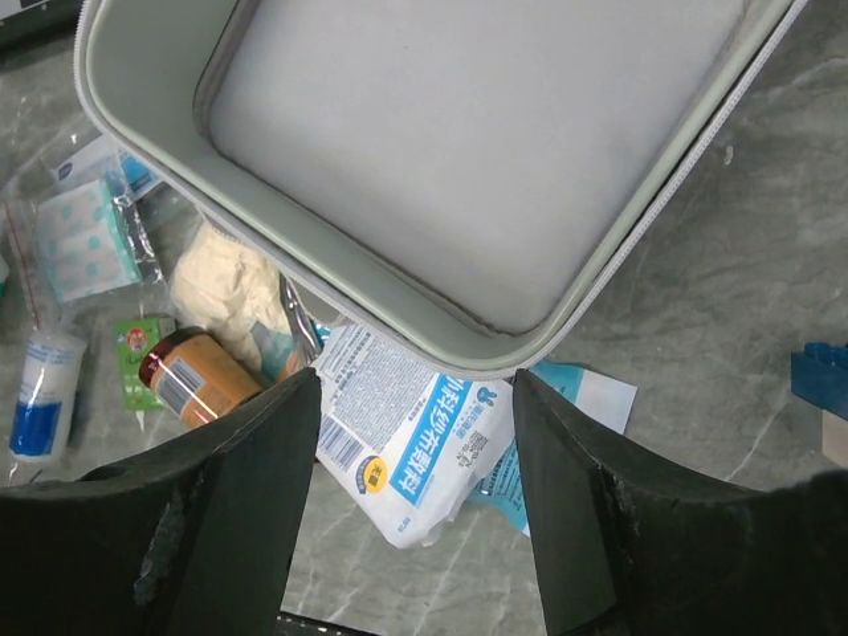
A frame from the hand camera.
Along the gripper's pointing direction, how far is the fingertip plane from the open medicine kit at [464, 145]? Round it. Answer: The forward distance from the fingertips along the gripper's axis to the open medicine kit at [464, 145] is 16 centimeters.
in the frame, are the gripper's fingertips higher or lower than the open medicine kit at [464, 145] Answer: In the frame, the gripper's fingertips appear lower than the open medicine kit at [464, 145].
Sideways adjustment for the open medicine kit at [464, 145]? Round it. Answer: The horizontal offset in the image from the tool tip to the open medicine kit at [464, 145] is 2 centimeters to the right.
